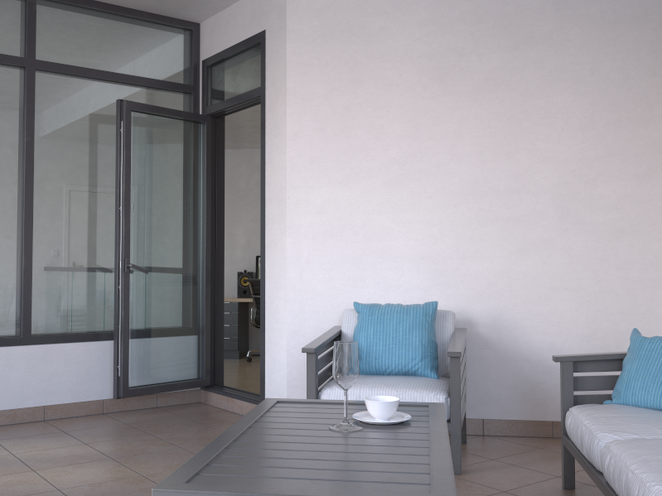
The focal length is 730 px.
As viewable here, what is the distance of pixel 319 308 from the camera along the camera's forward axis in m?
4.60

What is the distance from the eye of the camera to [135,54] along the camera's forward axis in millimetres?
5326

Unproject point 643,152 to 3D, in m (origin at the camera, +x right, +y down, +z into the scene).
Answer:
(1.84, -0.56, 4.37)

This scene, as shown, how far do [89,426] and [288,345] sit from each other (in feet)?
4.48

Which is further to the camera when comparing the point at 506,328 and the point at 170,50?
the point at 170,50

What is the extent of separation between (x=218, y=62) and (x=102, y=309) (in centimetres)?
199

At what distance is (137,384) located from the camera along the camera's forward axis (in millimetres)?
4995

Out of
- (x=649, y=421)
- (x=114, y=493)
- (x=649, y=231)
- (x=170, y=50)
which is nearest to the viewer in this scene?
(x=649, y=421)

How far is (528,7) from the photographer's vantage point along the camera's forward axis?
4488 millimetres

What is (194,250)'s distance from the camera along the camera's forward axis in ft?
17.6

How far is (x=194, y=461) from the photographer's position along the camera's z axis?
1979mm

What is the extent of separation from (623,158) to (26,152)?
377 cm

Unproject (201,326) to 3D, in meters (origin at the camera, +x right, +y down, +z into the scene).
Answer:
(-0.95, 0.58, 5.40)

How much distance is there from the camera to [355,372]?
241 centimetres

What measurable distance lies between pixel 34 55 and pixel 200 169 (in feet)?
4.47

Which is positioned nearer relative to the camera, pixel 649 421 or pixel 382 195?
pixel 649 421

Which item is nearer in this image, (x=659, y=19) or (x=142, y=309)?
(x=659, y=19)

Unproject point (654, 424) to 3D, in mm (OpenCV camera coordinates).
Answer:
(1210, 661, 2800)

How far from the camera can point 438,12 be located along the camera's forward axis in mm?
4557

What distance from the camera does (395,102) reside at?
4.57 meters

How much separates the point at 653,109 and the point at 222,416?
3335mm

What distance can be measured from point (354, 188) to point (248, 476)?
291cm

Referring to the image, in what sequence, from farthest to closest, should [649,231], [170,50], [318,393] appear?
1. [170,50]
2. [649,231]
3. [318,393]
